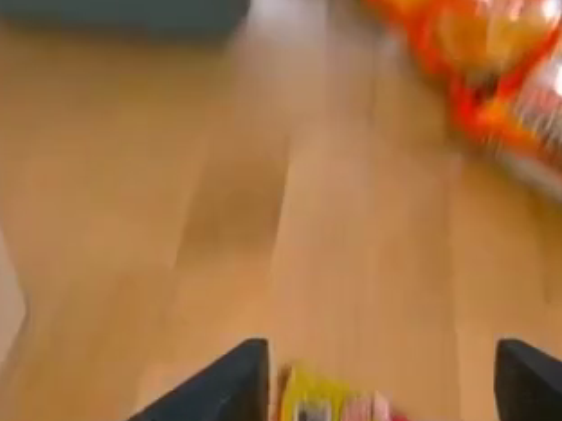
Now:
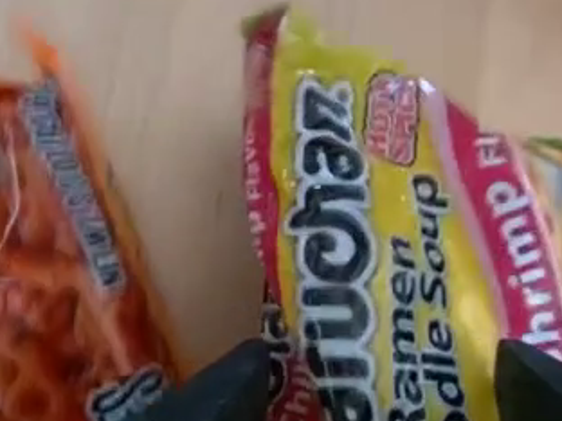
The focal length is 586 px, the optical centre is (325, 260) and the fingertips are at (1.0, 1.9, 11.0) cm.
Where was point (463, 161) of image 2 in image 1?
out of view
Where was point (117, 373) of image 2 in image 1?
out of view
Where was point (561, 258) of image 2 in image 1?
out of view
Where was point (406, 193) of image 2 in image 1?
out of view
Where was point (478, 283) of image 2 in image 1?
out of view
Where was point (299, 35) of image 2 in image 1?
[300, 375]
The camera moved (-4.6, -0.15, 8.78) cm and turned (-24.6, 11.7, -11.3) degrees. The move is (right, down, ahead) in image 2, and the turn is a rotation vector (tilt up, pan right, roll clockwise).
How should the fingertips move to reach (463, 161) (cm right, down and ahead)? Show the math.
Same point in image 1: out of view, so can't triangulate
Depth ~ 11.6 cm
Right of the camera = (x - centre x) * depth / focal length = (463 - 325) * 11.6 / 586 = 2.7 cm
Down from the camera = (y - centre y) * depth / focal length = (161 - 260) * 11.6 / 586 = -2.0 cm
Offset = (right, down, depth) - fingertips = (2.7, -2.0, 11.6) - (1.0, 1.9, 11.0) = (1.7, -3.9, 0.6) cm
Between the fingers? no
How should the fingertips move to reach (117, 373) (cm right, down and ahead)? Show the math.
Same point in image 1: out of view, so can't triangulate
Depth ~ 10.1 cm
Right of the camera = (x - centre x) * depth / focal length = (117 - 325) * 10.1 / 586 = -3.6 cm
Down from the camera = (y - centre y) * depth / focal length = (373 - 260) * 10.1 / 586 = 1.9 cm
Offset = (right, down, depth) - fingertips = (-3.6, 1.9, 10.1) - (1.0, 1.9, 11.0) = (-4.6, 0.0, -0.9) cm
Between the fingers? maybe
